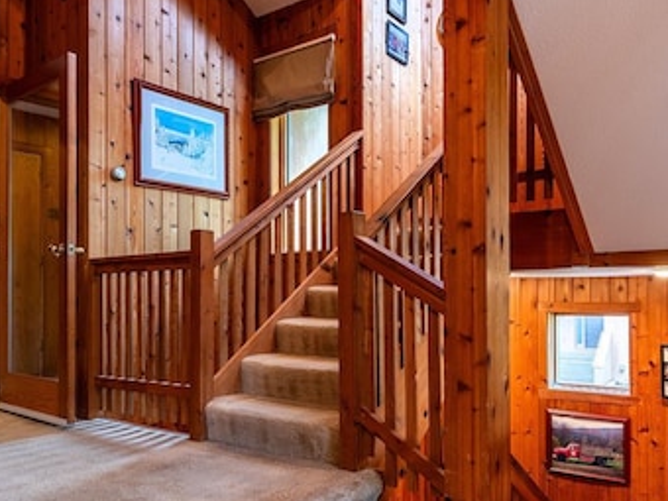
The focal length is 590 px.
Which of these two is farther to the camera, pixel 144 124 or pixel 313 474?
pixel 144 124

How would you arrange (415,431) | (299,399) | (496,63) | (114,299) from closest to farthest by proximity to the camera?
(496,63) → (415,431) → (299,399) → (114,299)

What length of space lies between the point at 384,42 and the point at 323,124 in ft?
2.87

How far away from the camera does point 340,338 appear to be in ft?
7.74

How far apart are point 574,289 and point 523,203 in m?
1.75

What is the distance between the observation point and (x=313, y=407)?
2706mm

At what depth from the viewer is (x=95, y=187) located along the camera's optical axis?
3.61 metres

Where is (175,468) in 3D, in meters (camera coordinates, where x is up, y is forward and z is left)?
(-0.90, 2.37, 0.65)

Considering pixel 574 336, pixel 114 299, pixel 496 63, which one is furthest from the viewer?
pixel 574 336

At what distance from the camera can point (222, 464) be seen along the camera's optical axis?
7.91ft

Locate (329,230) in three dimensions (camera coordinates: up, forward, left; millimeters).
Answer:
(116, 3907, 27)

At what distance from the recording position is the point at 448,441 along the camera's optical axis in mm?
1727

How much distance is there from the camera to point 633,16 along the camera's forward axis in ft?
6.44

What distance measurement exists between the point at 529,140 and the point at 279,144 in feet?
6.96

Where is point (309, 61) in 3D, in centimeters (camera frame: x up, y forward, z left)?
(133, 438, 17)

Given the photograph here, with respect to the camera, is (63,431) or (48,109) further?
(48,109)

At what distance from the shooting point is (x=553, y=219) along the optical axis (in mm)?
3355

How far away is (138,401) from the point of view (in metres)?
3.22

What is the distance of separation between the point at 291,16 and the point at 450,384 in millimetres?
3658

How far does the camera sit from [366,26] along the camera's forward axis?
14.1 ft

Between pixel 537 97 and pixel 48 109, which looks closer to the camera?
pixel 537 97

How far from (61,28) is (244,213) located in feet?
5.36

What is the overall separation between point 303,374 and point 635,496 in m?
3.20
